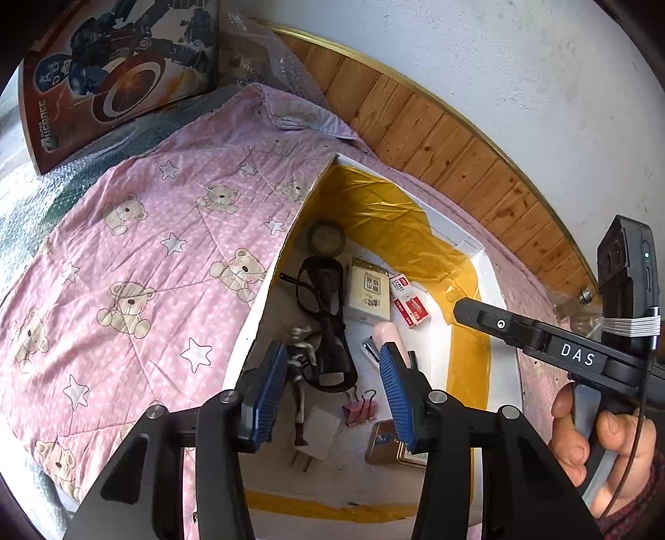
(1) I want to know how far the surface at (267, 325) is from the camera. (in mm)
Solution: approx. 238 millimetres
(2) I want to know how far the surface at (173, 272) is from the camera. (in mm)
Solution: approx. 221 millimetres
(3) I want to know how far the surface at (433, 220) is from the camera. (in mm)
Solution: approx. 281 millimetres
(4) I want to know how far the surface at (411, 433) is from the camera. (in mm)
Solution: approx. 65 millimetres
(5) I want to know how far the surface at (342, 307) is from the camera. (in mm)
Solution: approx. 277 millimetres
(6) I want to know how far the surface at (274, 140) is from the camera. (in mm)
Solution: approx. 414 millimetres
